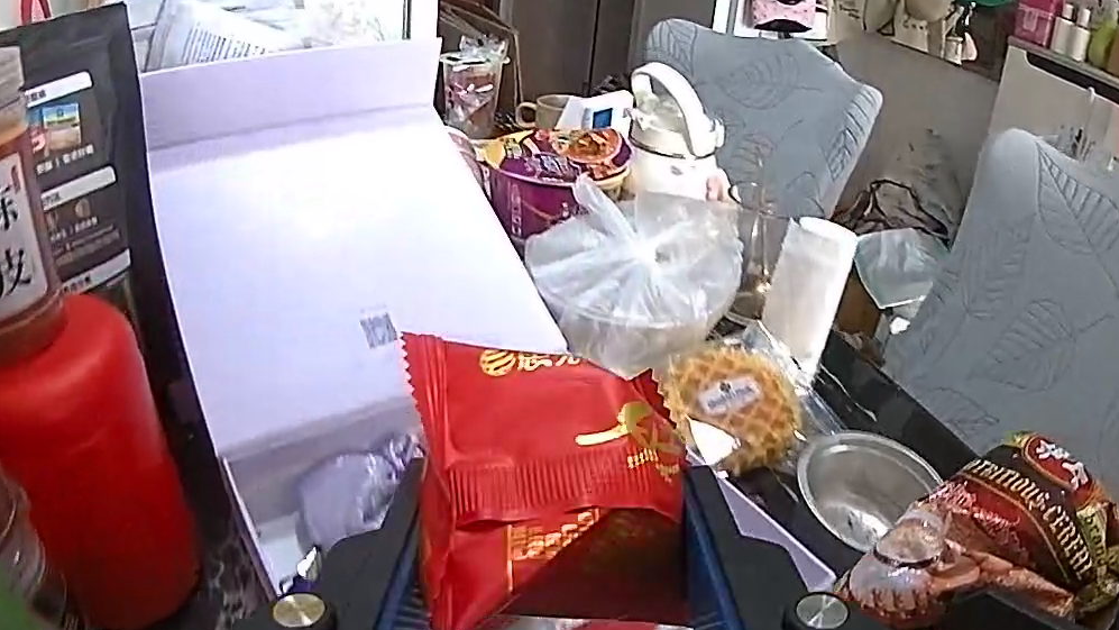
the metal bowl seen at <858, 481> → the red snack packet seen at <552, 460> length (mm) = 364
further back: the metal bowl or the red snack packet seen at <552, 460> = metal bowl
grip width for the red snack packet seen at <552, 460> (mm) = 39
